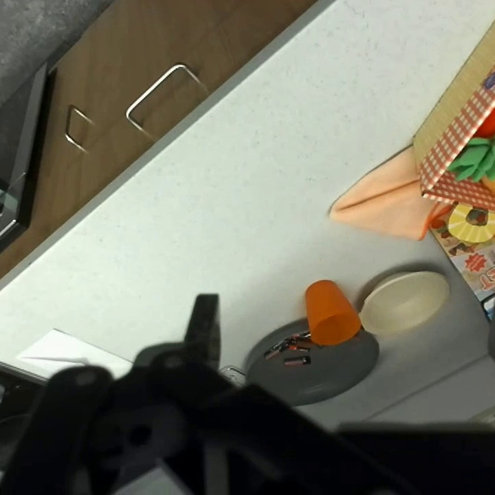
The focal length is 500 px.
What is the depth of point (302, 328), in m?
0.866
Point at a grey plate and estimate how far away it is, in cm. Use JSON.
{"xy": [313, 378], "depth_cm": 94.5}
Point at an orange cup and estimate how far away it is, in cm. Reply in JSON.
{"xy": [328, 309], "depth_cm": 77.9}
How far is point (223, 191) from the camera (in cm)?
65.9
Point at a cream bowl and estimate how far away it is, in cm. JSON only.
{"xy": [407, 302], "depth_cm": 85.9}
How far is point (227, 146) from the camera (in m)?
0.618
